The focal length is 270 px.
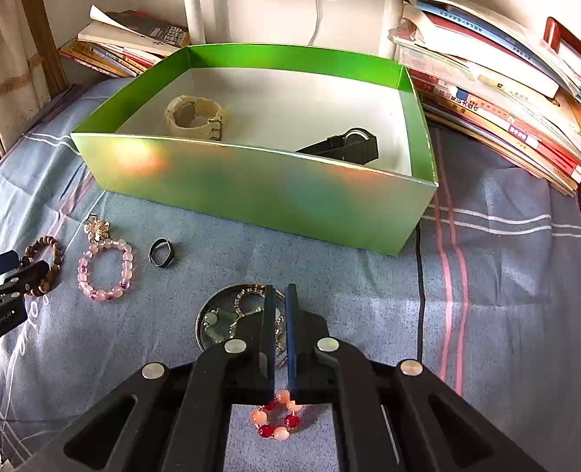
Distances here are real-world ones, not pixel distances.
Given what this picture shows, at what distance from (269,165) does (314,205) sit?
0.037 m

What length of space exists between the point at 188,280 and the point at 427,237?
180mm

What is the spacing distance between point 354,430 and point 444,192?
0.229 m

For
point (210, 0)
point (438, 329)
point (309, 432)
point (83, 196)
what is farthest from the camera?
point (210, 0)

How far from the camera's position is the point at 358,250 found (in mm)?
186

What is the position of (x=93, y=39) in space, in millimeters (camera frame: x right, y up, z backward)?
(-330, 328, -263)

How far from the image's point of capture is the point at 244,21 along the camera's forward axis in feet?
1.309

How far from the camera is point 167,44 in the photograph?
1.124ft

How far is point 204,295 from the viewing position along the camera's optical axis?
16.6 cm

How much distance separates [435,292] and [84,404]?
25.1cm

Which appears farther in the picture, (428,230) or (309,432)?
(428,230)

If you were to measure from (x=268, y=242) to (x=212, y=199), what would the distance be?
50 mm

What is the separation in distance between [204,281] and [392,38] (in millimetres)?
321

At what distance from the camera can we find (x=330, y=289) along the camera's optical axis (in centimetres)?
17.0

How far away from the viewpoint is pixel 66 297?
6.08 inches

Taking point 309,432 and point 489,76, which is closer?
point 309,432

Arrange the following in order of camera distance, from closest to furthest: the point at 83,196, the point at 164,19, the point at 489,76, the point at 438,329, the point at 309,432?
the point at 309,432
the point at 438,329
the point at 489,76
the point at 83,196
the point at 164,19

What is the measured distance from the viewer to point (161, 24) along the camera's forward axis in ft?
1.216

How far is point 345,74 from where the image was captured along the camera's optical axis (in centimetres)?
26.1

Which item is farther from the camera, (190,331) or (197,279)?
(197,279)

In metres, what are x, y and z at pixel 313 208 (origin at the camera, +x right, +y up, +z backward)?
(0.014, 0.017, -0.162)

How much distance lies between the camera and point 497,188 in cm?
20.9

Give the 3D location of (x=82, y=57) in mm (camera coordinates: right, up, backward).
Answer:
(-429, 364, -333)
